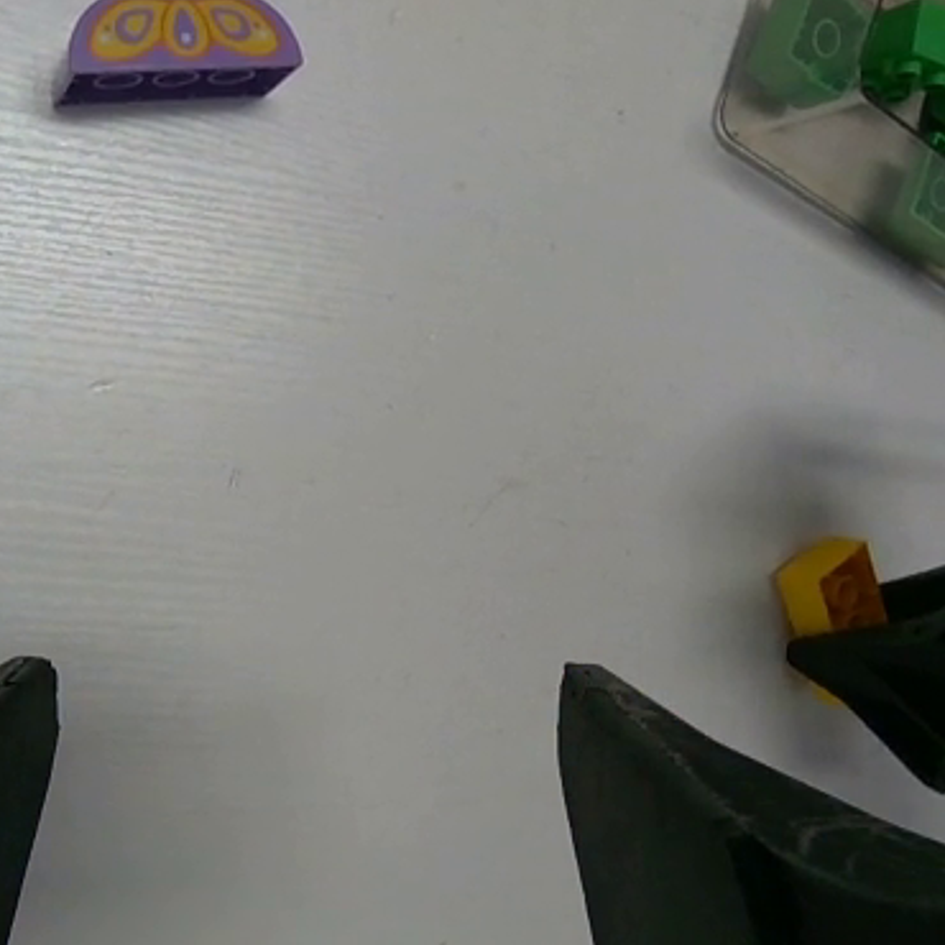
Query: Suppose a hand presses on the camera-view left side of the green lego @ 808,39 and shoves it sideways; will the green lego @ 808,39 go away from the gripper or toward the gripper?
Result: away from the gripper
Query: When swapping the green lego @ 808,39 and the purple brick @ 144,44, which object travels toward the right of the frame: the purple brick @ 144,44 or the green lego @ 808,39?
Result: the purple brick
Query: Which way should the camera pan to push the purple brick @ 144,44 further from the centre of the view, left or right?
Result: right
